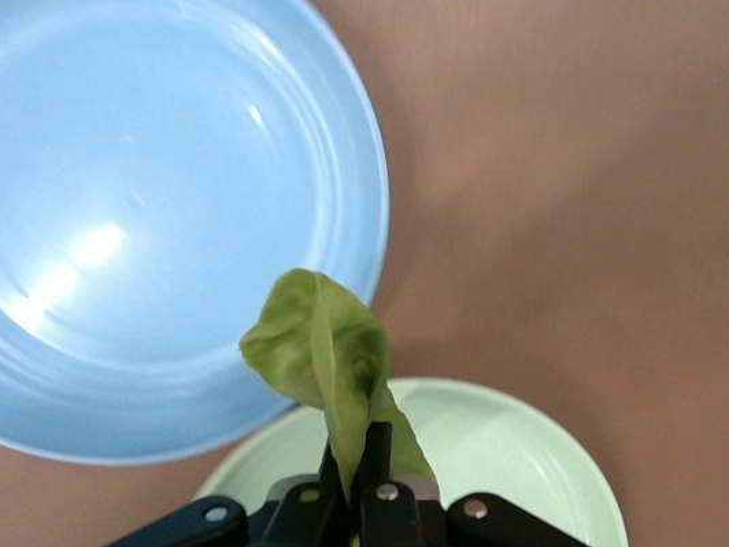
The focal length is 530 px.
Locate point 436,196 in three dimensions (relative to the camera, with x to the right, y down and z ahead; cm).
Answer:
(3.1, -3.3, 22.3)

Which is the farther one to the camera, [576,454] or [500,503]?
[576,454]

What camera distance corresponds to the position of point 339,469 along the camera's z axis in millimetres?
132

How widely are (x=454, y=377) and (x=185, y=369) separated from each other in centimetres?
11.5

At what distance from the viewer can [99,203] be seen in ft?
0.704

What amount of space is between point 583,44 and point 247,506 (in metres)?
0.245

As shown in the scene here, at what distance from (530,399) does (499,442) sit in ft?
0.104

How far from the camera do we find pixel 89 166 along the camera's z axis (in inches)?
8.34

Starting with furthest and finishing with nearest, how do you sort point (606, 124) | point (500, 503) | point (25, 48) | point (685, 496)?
point (685, 496), point (606, 124), point (25, 48), point (500, 503)

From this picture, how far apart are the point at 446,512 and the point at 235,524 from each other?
4.4 cm

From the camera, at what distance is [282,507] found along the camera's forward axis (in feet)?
0.377

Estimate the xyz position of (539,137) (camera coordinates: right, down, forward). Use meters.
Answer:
(0.075, -0.058, 0.221)

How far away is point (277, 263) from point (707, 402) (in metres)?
0.213

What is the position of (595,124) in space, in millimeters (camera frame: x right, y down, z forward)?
(100, -65, 221)

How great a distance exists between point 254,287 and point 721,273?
0.212 metres

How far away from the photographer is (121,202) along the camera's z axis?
0.704 feet

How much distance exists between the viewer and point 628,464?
0.818ft

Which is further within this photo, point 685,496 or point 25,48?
point 685,496

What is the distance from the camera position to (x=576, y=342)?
0.238 metres

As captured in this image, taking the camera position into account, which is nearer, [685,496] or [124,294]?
[124,294]

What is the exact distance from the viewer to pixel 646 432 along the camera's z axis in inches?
9.72

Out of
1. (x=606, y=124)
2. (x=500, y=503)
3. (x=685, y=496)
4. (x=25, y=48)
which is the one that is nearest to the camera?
(x=500, y=503)

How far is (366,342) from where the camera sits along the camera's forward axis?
142mm
